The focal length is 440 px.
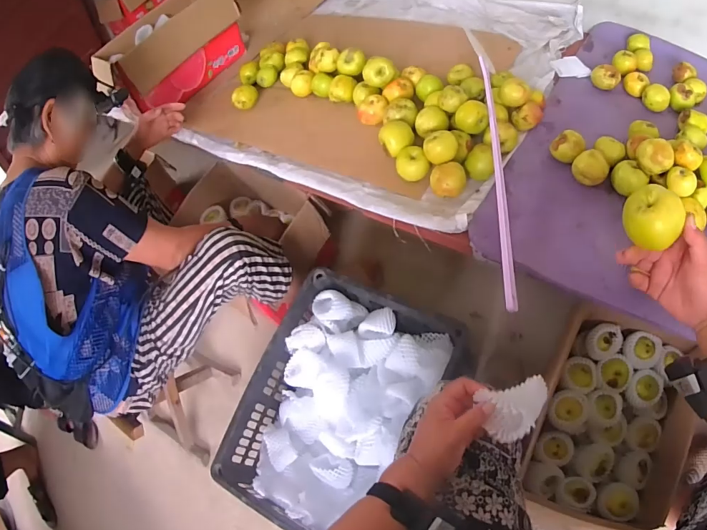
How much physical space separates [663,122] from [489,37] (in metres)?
0.470

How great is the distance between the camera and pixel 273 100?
1.047 m

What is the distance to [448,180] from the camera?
716 millimetres

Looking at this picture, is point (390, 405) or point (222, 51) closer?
point (390, 405)

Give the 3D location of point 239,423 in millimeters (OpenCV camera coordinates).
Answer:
(-234, 286, 778)

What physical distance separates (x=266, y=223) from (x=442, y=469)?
29.53 inches

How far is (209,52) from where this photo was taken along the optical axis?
3.811ft

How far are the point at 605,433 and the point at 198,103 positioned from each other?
1323 mm

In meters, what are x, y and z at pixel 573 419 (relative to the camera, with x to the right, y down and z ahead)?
(0.395, 0.300, 0.717)

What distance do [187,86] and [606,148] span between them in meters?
1.096

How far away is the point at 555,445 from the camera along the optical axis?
749mm

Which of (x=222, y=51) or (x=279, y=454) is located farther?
(x=222, y=51)

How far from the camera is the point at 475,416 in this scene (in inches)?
17.52

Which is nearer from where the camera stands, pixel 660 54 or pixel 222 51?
pixel 660 54

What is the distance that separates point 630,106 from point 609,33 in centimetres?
31.9

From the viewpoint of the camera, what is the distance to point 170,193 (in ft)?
4.702

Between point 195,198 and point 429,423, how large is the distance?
1028mm

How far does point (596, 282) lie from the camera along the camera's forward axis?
2.023 ft

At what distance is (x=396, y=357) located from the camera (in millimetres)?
805

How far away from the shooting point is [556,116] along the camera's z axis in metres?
0.801

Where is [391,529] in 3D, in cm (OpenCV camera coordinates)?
(1.6, 26.6, 39.3)
